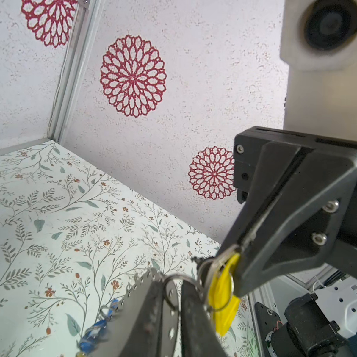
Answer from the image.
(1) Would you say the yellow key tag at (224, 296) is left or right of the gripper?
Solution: Easy: right.
